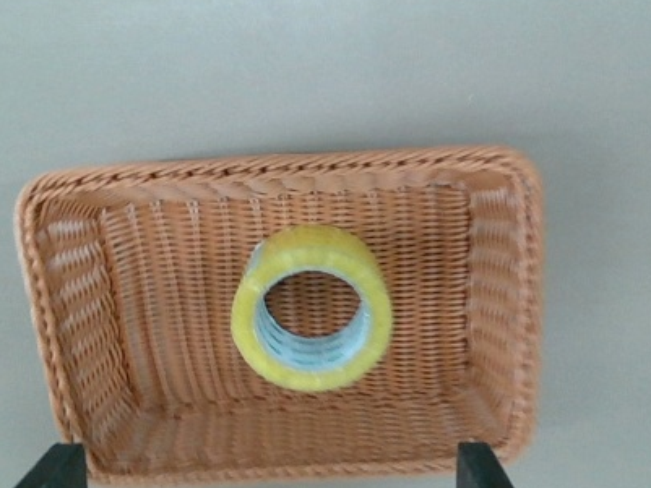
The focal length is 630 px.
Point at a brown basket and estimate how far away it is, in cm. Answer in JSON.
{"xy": [133, 248], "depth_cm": 47.0}
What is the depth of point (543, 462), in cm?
53.0
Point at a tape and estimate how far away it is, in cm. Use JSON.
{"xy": [296, 362], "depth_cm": 44.7}
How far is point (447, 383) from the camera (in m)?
0.504
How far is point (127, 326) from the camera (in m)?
0.487
